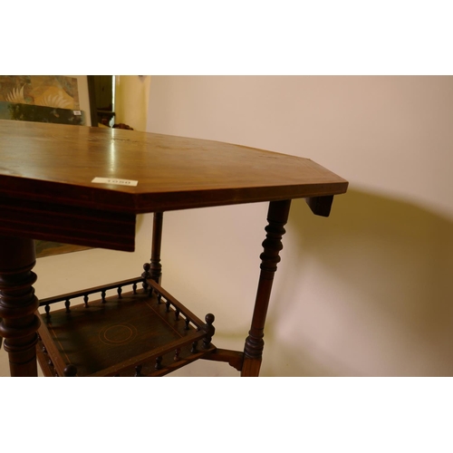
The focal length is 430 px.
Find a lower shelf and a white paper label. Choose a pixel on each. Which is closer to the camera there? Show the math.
Lower shelf: at (122, 336), depth ≈ 89.8 cm
White paper label: at (115, 181), depth ≈ 50.7 cm
Depths: 50.7 < 89.8
Closer: white paper label
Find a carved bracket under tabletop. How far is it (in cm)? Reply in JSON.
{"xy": [321, 205], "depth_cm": 73.5}
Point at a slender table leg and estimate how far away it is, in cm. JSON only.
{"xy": [265, 285], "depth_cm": 82.9}
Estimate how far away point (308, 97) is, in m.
0.935
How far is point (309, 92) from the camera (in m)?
0.932
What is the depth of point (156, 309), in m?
1.004
